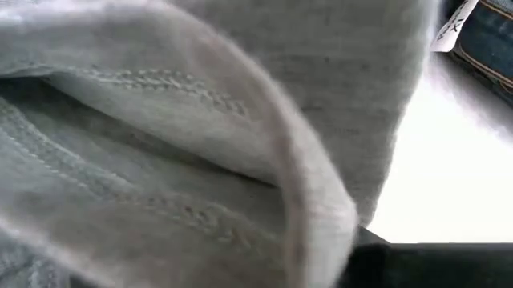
How should the jaws travel relative to themselves to get to the paper tag in centimetres? Digits only. Use signs: + is right and down and forward.
[+15.3, -6.2, +14.9]
